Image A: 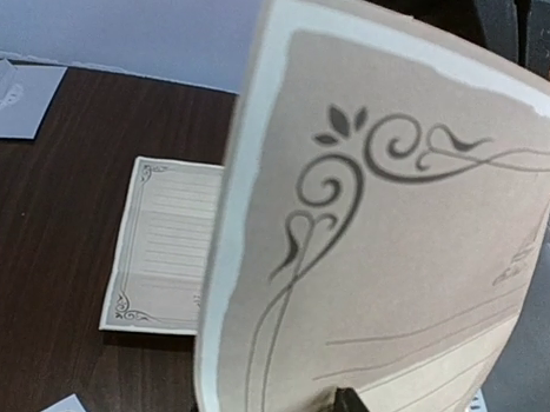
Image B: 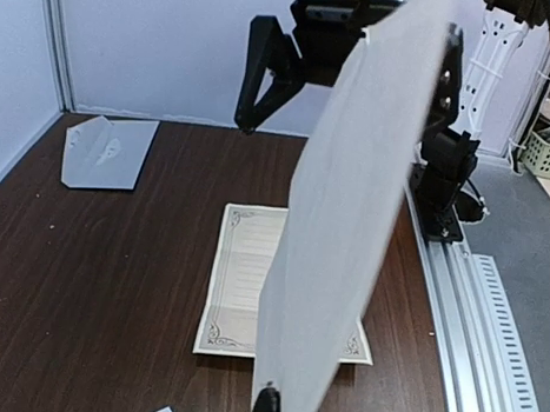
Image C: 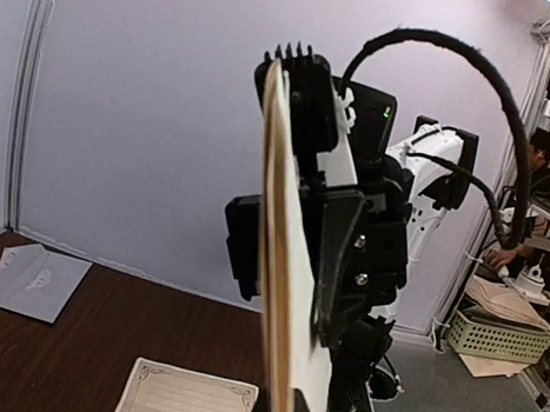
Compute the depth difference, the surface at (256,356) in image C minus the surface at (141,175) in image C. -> -4.6 inches.
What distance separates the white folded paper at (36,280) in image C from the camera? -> The depth is 24.8 inches.
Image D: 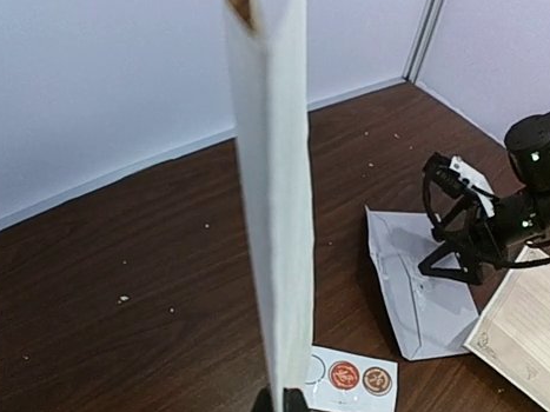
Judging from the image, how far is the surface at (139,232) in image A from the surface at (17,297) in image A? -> I get 6.0 inches.
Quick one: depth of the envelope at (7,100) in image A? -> Approximately 20.0 inches.
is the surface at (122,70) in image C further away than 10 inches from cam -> yes
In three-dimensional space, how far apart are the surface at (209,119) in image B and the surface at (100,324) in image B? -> About 19.8 inches, straight-line.
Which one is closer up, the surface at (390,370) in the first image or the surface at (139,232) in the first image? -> The surface at (390,370) in the first image is the nearer one.
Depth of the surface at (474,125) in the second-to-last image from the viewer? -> Around 27.6 inches.
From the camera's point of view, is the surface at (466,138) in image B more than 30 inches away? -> no
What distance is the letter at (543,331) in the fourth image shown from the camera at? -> Roughly 16.7 inches.
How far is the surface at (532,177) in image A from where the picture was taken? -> 3.8 inches, roughly.
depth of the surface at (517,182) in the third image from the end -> I'd estimate 28.7 inches.
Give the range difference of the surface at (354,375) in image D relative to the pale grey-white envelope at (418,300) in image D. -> I'd say -2.7 inches.
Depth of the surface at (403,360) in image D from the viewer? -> Estimated at 15.4 inches.
